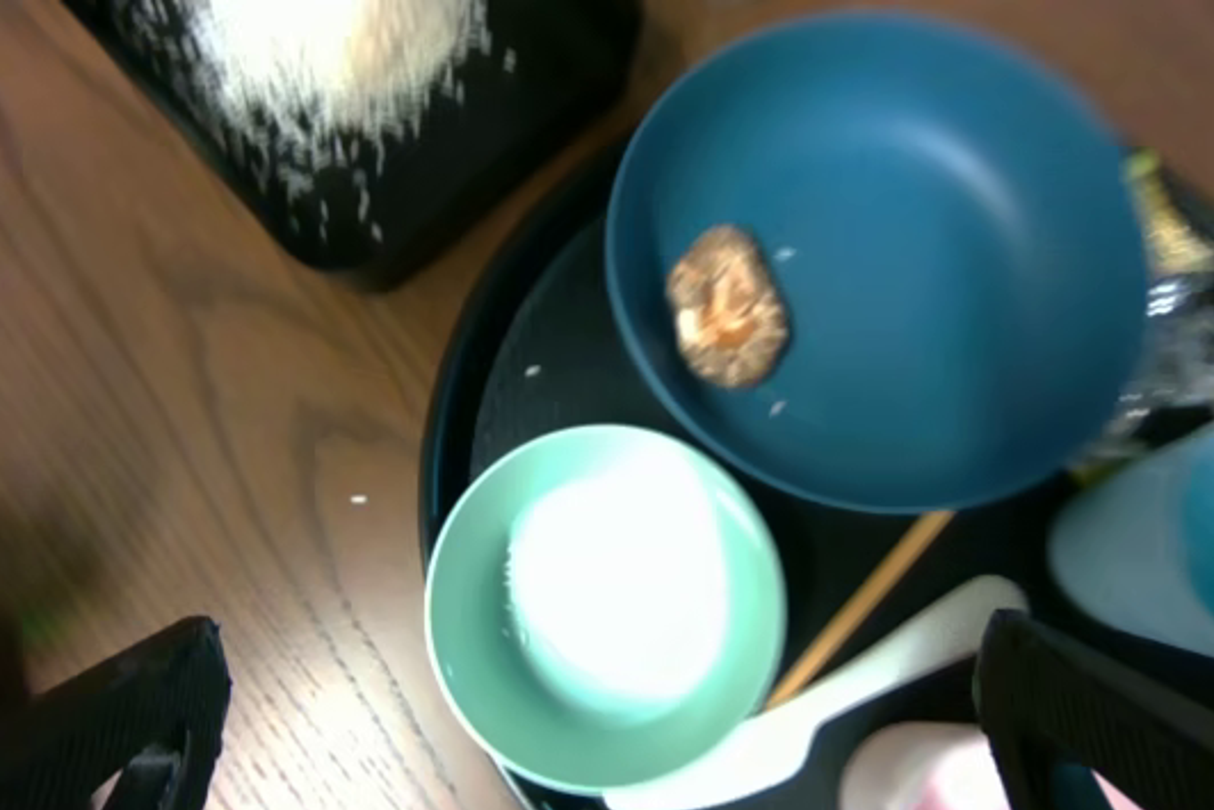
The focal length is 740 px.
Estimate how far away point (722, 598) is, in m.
0.28
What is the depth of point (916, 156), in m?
0.33
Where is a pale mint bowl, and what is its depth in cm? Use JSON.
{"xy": [608, 598], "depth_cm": 29.1}
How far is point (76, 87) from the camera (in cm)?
36.3
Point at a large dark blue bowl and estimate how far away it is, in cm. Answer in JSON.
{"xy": [879, 252], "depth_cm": 32.4}
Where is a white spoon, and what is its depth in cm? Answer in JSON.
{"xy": [879, 671], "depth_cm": 28.2}
